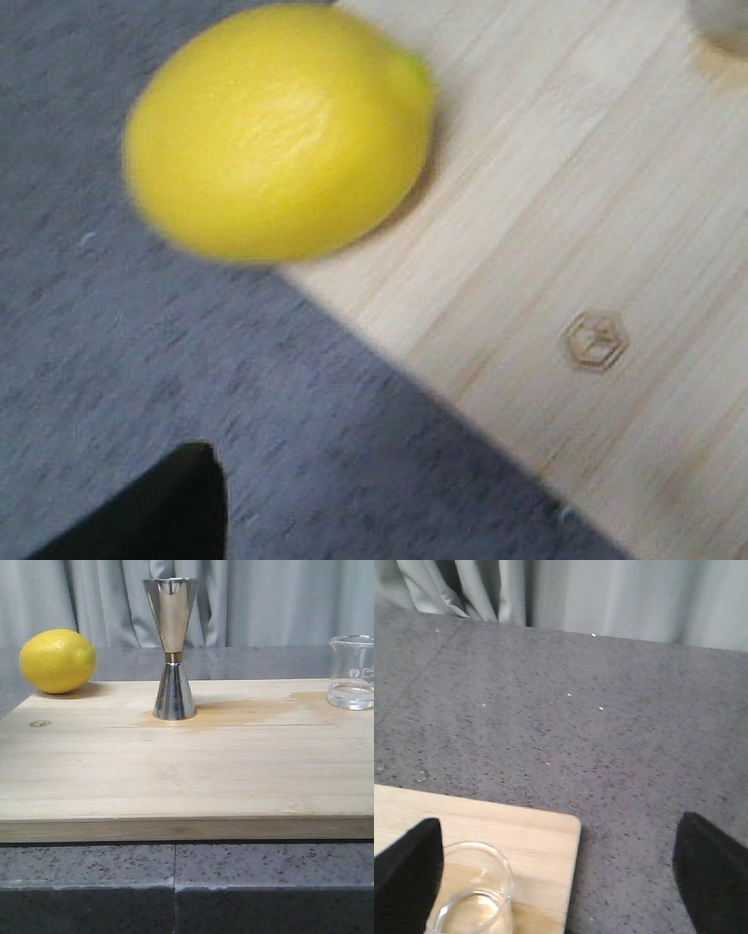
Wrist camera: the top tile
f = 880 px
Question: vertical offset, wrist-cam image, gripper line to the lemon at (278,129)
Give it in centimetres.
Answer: 2.8 cm up

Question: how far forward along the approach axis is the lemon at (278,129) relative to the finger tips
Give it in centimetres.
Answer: About 11.0 cm

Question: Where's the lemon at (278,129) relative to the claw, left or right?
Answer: Left

